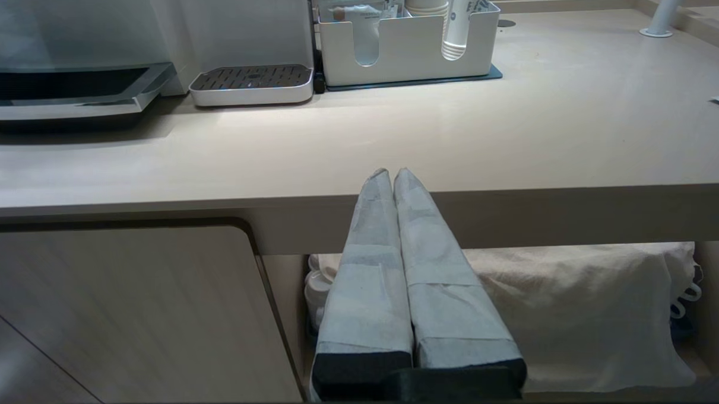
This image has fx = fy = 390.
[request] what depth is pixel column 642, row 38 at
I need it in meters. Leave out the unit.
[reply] 0.78
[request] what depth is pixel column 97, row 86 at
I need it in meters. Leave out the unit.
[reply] 0.55
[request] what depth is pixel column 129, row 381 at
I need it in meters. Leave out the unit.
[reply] 0.73
